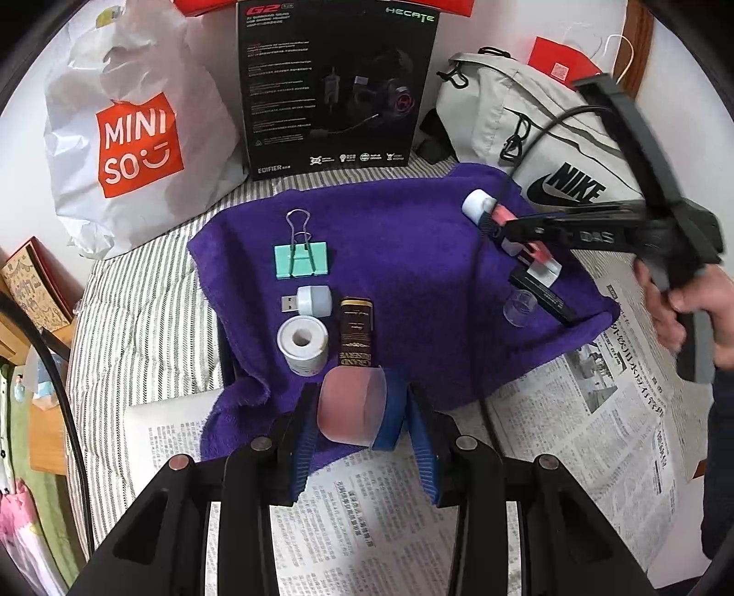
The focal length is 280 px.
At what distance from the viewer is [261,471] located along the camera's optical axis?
6.5cm

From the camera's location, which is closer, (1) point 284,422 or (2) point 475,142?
(1) point 284,422

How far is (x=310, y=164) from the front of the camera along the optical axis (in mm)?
307

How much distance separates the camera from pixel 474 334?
0.685 feet

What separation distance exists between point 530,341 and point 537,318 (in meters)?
0.029

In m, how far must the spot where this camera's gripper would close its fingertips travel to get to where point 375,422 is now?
0.031

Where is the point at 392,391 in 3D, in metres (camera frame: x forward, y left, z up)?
(0.105, -0.011, -0.028)

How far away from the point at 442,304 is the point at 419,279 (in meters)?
0.029

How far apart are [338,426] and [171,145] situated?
0.245m

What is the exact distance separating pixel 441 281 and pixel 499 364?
0.278 ft

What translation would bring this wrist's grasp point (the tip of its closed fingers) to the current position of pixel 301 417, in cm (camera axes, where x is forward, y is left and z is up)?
(-4.1, 2.1, 0.1)

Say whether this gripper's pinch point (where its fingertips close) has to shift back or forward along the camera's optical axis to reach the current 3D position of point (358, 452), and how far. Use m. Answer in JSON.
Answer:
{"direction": "forward", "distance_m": 0.033}

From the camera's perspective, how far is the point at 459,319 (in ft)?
0.706

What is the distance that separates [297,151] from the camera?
28.5 centimetres

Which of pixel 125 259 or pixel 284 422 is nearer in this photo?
pixel 284 422

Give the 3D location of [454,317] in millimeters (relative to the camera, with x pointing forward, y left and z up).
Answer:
(216, -73, 1)

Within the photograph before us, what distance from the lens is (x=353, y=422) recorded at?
0.101m

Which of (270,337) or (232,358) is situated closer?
(232,358)

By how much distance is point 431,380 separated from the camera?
0.187 meters

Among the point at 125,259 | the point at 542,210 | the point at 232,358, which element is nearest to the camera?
the point at 232,358

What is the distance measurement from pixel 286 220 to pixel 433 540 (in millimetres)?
275

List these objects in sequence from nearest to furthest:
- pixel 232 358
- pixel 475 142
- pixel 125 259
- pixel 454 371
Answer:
pixel 232 358
pixel 454 371
pixel 125 259
pixel 475 142

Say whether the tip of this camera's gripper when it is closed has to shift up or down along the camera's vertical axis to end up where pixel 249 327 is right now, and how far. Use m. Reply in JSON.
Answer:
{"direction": "up", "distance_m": 0.029}

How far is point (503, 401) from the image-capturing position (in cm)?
18.6

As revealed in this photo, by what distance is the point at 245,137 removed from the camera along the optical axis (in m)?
0.260

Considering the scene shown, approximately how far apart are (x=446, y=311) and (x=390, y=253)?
72 mm

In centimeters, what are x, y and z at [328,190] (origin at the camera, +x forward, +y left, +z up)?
(24.0, 3.2, 11.8)
